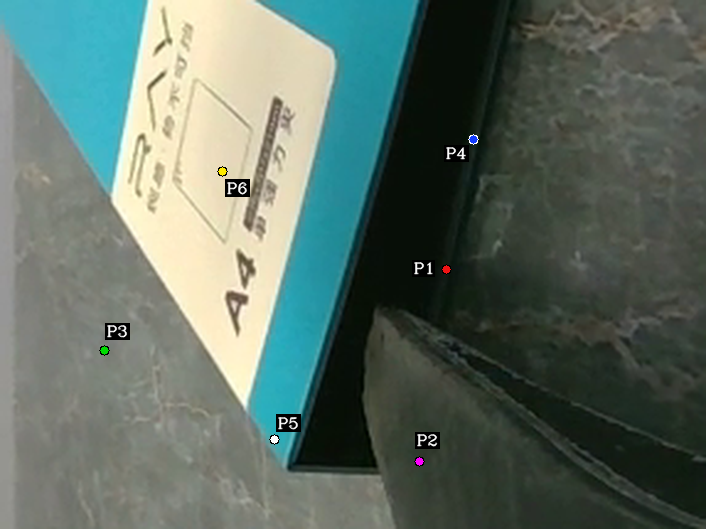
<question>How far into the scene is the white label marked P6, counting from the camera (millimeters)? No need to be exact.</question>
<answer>About 179 millimetres</answer>
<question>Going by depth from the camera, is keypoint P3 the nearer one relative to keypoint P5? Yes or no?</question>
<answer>No</answer>
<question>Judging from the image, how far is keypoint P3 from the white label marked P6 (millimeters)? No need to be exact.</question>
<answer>About 166 millimetres</answer>
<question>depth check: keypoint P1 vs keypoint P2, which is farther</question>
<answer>Keypoint P1</answer>
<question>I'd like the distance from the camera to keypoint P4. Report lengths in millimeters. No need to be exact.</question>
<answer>About 149 millimetres</answer>
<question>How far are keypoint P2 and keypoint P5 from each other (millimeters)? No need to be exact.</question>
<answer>About 34 millimetres</answer>
